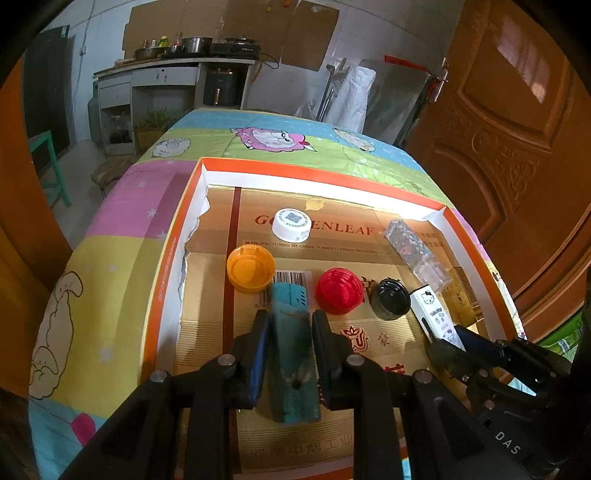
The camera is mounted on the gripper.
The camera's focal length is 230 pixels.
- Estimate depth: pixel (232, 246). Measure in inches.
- roughly 6.2 inches
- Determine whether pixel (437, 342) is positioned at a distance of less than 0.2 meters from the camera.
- yes
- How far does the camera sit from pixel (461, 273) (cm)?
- roughly 18.0 centimeters
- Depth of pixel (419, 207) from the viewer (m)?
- roughly 0.247 meters
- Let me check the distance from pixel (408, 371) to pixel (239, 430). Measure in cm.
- roughly 11.5 centimeters
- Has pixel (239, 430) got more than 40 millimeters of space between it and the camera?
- yes
